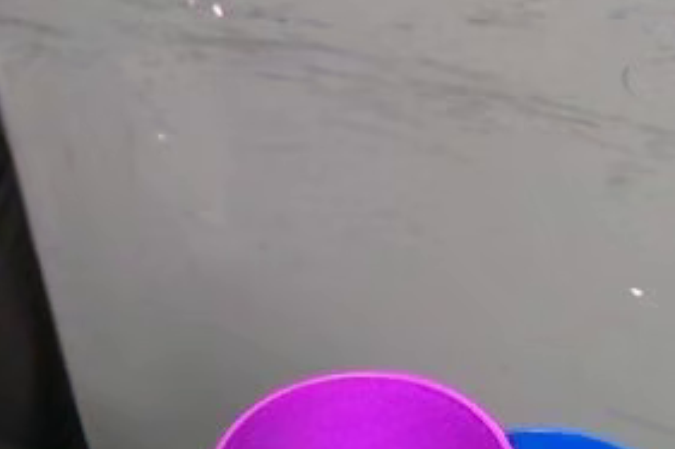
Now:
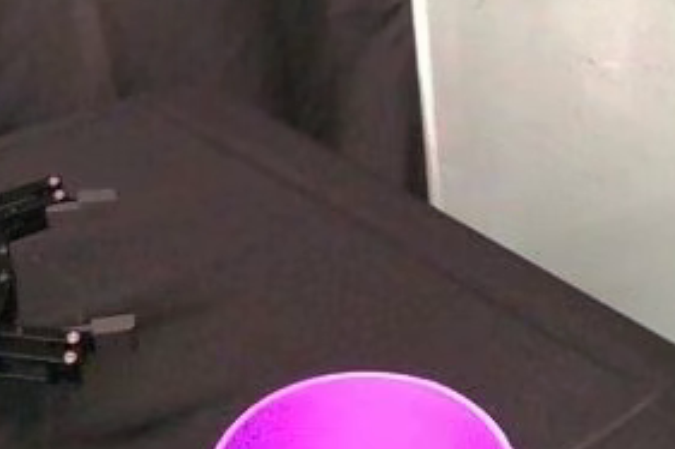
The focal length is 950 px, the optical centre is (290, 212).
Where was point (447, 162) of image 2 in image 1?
[69, 325]
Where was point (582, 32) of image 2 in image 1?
[176, 184]
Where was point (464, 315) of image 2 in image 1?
out of view
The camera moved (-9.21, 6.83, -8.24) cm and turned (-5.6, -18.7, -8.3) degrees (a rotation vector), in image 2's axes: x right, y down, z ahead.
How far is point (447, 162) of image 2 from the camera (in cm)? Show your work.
Same point in image 1: (69, 325)
Lens distortion: small
Without the rotation = (69, 325) rotated by (5.6, 18.7, 8.3) degrees = (376, 220)
Disparity in x = 376 − 447 = -71 px
Pixels from centre = 376 − 290 = 86 px
Depth = (focal length × move right − pixels from centre × move ahead) / disparity = (950 × (-9.21) − 86 × (-8.24)) / (-71) = (-8749.5 − (-708.64)) / (-71) = -8040.86 / (-71) = 113.3 cm
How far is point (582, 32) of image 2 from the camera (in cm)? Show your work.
Same point in image 1: (176, 184)
Lens distortion: small
Without the rotation = (176, 184) rotated by (5.6, 18.7, 8.3) degrees = (501, 95)
Disparity in x = 501 − 582 = -81 px
Pixels from centre = 501 − 290 = 211 px
Depth = (focal length × move right − pixels from centre × move ahead) / disparity = (950 × (-9.21) − 211 × (-8.24)) / (-81) = (-8749.5 − (-1738.64)) / (-81) = -7010.86 / (-81) = 86.6 cm
